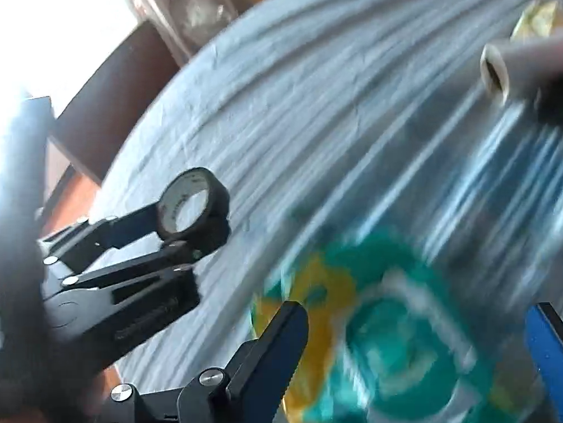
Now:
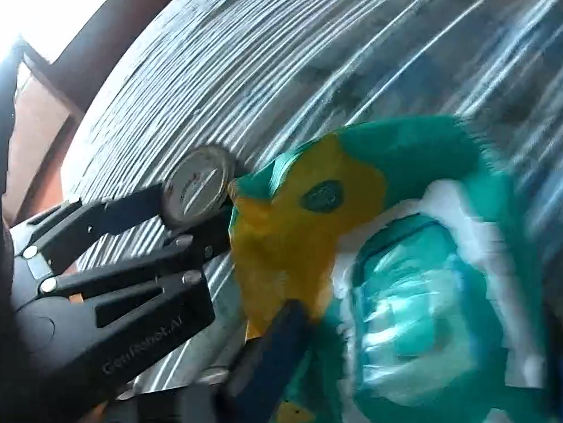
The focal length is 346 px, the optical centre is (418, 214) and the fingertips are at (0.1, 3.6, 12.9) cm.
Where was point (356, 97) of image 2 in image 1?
[332, 240]
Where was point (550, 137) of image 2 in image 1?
[487, 284]
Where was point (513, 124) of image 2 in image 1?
[458, 273]
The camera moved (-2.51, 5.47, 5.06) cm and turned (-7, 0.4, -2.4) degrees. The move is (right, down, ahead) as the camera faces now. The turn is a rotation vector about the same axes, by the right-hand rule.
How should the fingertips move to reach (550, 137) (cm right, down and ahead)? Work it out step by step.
In image 1: (487, 284)
Lens distortion: too large to triangulate
Estimated depth ≈ 15.2 cm
Right of the camera ≈ 6.3 cm
Down from the camera ≈ -3.6 cm
From the fingertips = (right, down, depth) − fingertips = (6.3, -3.6, 15.2) − (0.1, 3.6, 12.9) = (6.2, -7.2, 2.3) cm
Is that point where the fingertips would close? no
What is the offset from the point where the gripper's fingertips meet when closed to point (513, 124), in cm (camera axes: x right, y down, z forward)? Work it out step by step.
In image 1: (458, 273)
Lens distortion: small
Without the rotation = (458, 273) rotated by (7, -0.4, 2.4) degrees = (453, 232)
Parallax in y = 232 − 124 = 108 px
Pixels from centre = 232 − 214 = 18 px
Depth = (focal length × move down − pixels from centre × move ahead) ÷ parallax = (346 × 5.47 − 18 × 5.06) ÷ 108 = (1892.62 − 91.08) ÷ 108 = 1801.54 ÷ 108 = 16.7 cm
Right of the camera ≈ 4.8 cm
Down from the camera ≈ -4.6 cm
From the fingertips = (right, down, depth) − fingertips = (4.8, -4.6, 16.7) − (0.1, 3.6, 12.9) = (4.7, -8.2, 3.8) cm
Is that point where the fingertips would close? no
